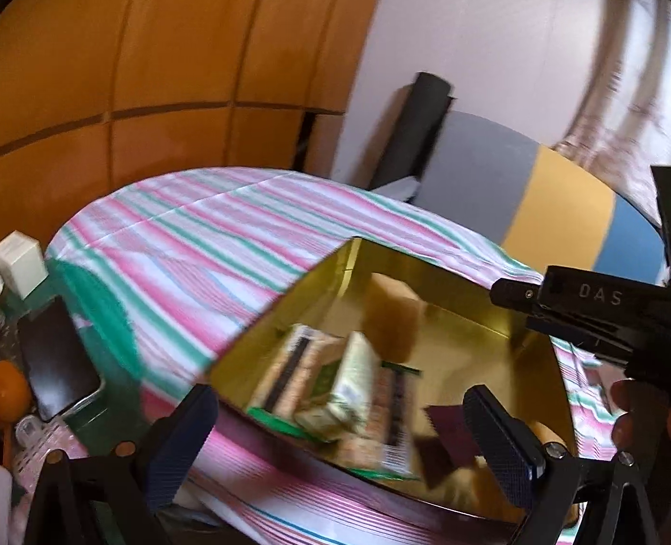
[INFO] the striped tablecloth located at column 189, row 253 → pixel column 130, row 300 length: 10.5 cm
